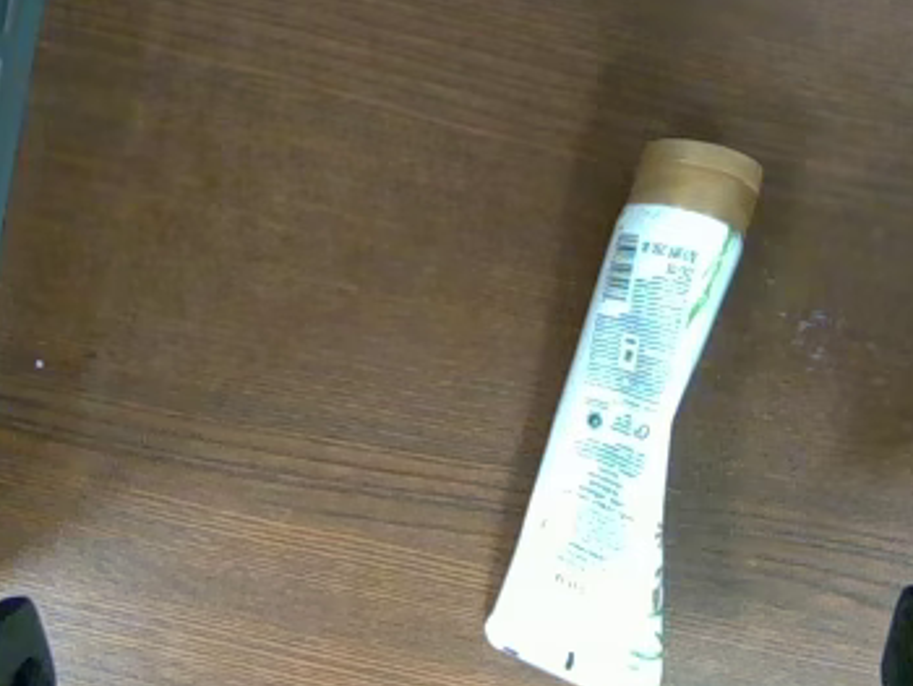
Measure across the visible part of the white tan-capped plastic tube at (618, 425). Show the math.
True size ≈ 21.1 cm
Endpoints: (570, 682), (673, 141)
Size in pixels = √((673 − 570)² + (682 − 141)²) = 551 px
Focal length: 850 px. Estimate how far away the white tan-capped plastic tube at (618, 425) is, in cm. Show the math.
Depth = focal length × true size ÷ size in pixels = 850 × 21.1 ÷ 551 = 32.5 cm
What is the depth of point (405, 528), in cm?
35.5
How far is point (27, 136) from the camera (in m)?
0.353
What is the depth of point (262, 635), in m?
0.353
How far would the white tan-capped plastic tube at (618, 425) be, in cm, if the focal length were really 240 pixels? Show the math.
Depth = focal length × true size ÷ size in pixels = 240 × 21.1 ÷ 551 = 9.2 cm
